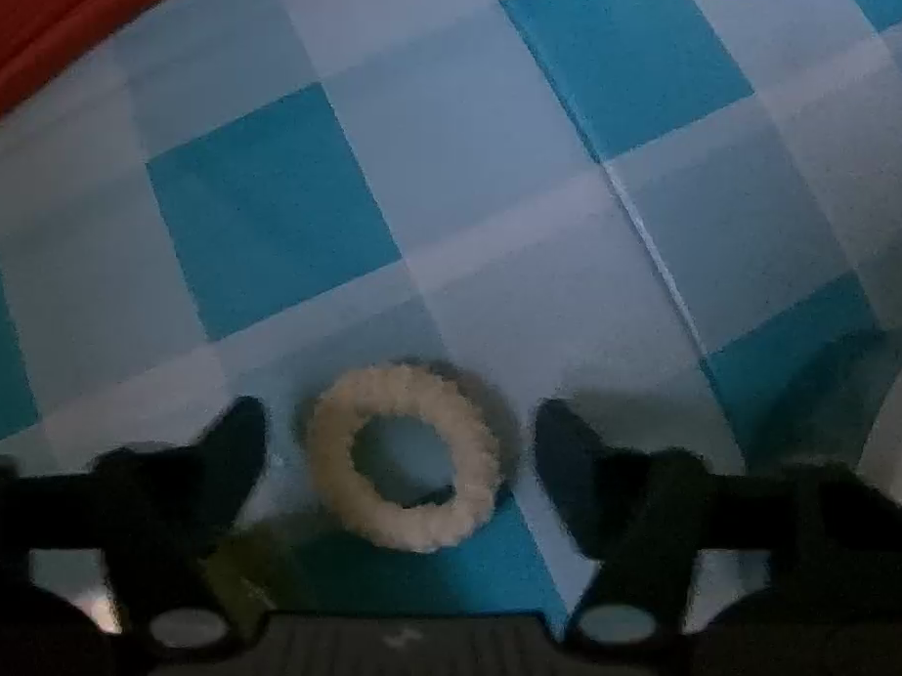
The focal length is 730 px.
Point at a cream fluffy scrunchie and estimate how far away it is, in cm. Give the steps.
Location: (380, 389)
Endpoints: (309, 465), (498, 452)
Size in the image = √((498 - 309)² + (465 - 452)²) = 189 px
True size ≈ 4.3 cm
Distance = focal length × true size / size in the image = 730 × 4.3 / 189 = 16.6 cm
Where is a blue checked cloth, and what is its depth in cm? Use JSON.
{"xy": [386, 138], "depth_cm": 18.9}
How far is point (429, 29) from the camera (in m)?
0.20
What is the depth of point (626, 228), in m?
0.18
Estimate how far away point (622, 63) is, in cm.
18.8
